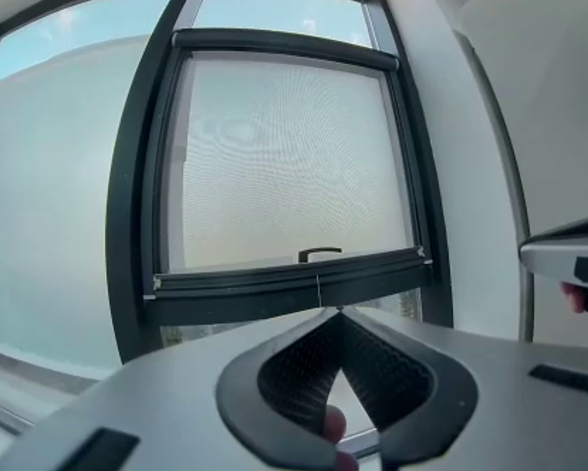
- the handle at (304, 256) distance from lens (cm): 60.9
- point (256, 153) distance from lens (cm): 57.6
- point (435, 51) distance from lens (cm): 46.6
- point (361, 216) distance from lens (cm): 63.0
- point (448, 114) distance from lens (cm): 47.5
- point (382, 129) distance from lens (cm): 62.8
